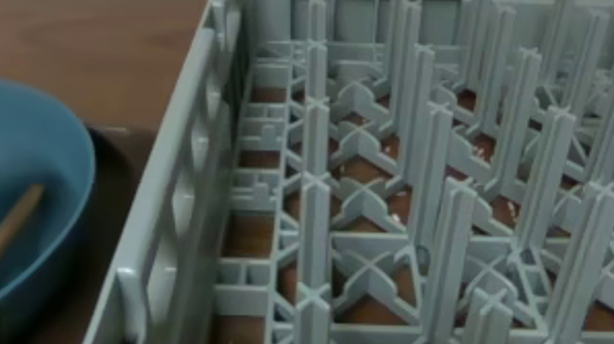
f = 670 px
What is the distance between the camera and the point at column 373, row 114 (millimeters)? I'd say 418 millimeters.
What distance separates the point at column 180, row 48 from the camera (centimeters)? Depth: 51.7 centimeters.
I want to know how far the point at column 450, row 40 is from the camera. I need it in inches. 18.7 inches or so.
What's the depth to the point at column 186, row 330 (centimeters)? I'd say 25.3 centimeters.
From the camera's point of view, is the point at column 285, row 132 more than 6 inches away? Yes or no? Yes
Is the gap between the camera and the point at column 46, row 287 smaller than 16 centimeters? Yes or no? No
